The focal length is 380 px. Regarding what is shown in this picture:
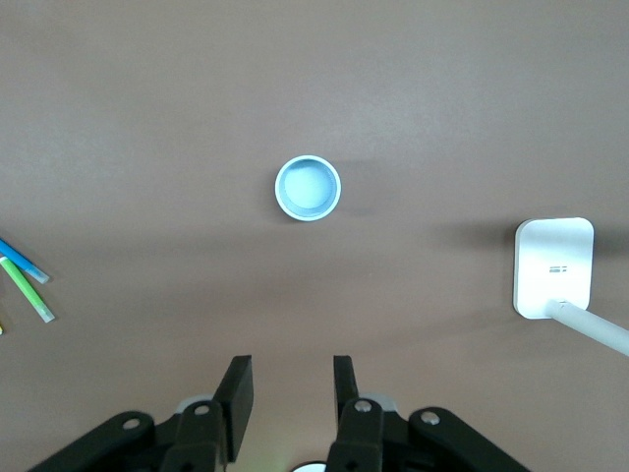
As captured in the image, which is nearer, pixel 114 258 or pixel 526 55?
pixel 526 55

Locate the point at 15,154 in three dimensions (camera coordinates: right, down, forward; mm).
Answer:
(-491, -134, 613)

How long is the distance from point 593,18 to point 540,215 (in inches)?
11.69

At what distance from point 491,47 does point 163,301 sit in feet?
2.18

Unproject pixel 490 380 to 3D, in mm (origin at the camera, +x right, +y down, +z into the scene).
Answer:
(307, 251, 666)

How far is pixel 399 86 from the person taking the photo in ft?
1.90

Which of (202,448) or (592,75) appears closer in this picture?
(202,448)

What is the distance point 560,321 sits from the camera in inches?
23.20

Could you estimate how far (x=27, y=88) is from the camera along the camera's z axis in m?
0.59

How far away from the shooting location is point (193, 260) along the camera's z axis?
63.8 cm

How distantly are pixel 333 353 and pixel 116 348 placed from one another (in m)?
0.39

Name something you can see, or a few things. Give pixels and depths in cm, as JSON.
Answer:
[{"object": "blue cup", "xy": [308, 188], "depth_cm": 60.3}, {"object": "blue marker", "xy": [23, 261], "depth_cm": 62.9}]

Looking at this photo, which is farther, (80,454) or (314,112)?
(314,112)

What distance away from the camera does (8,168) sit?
0.62 metres

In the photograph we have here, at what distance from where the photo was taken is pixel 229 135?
0.60 m

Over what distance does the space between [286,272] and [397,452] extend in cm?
53.9

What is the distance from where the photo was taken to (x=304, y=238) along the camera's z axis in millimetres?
627

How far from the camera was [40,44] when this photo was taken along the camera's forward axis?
1.907ft
